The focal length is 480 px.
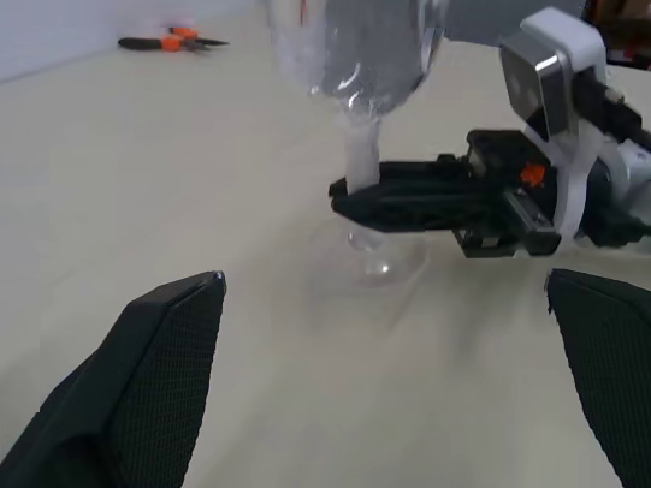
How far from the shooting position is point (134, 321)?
0.249 feet

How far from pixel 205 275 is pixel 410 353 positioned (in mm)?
179

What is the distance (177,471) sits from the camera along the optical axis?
77 mm

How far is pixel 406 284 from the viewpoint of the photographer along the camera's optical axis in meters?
0.295

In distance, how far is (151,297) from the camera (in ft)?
0.277

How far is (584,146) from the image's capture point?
0.201 metres

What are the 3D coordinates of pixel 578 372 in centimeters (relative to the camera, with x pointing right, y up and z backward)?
(4.9, -2.5, -9.0)

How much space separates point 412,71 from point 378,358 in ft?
0.481

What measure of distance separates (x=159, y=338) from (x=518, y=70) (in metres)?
0.194

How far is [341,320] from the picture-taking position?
27.4 cm

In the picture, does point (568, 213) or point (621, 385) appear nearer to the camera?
point (621, 385)

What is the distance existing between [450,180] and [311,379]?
12.4cm

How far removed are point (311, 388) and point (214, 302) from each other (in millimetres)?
156

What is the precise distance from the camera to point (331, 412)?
0.753ft

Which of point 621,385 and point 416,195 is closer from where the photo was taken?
point 621,385

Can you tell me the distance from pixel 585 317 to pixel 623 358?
13 mm

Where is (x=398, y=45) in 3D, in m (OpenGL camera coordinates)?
(0.029, 0.077, -0.182)

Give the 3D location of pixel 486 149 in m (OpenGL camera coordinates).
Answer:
(0.080, 0.047, -0.231)

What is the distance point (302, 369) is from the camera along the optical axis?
9.80 inches

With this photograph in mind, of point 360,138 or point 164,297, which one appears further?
point 360,138

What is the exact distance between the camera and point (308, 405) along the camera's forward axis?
9.16 inches
